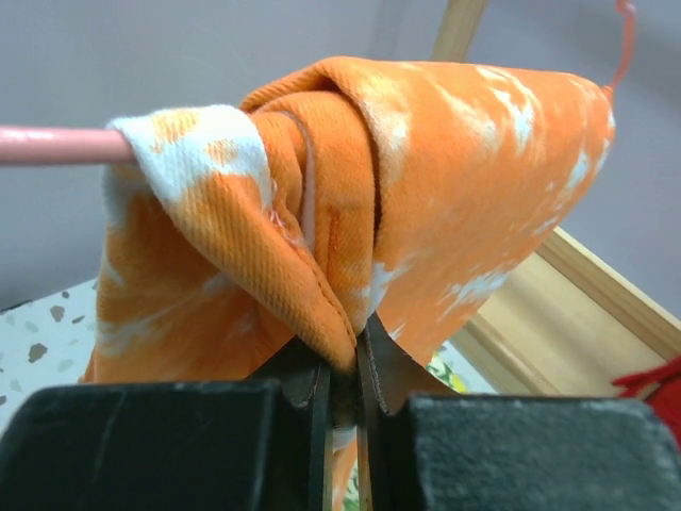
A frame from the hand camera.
Question: Which of the spot at pixel (279, 296) and the spot at pixel (449, 131) is at the greater distance from the camera?
Answer: the spot at pixel (449, 131)

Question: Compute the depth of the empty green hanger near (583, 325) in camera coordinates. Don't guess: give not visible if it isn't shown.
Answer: not visible

Question: I'm checking: the spot at pixel (387, 117) further than 49 millimeters from the camera?
Answer: yes

Question: Looking at this photo, what's the depth of the orange trousers near (426, 181)? Don't guess: give not visible if it isn't shown.
Answer: about 106 millimeters

